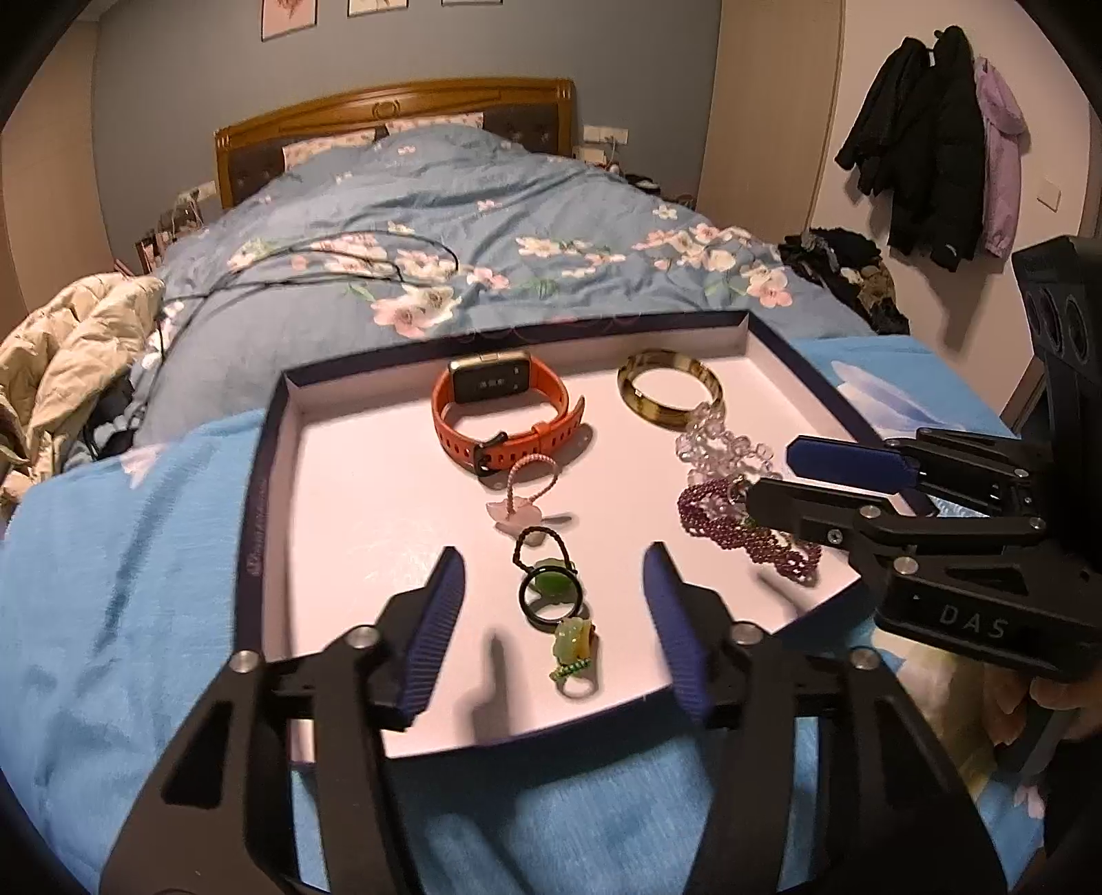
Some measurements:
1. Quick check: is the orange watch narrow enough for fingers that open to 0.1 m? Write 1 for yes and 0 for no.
1
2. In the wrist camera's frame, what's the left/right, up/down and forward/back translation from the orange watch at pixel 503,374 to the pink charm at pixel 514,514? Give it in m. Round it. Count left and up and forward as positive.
[-0.01, -0.06, -0.05]
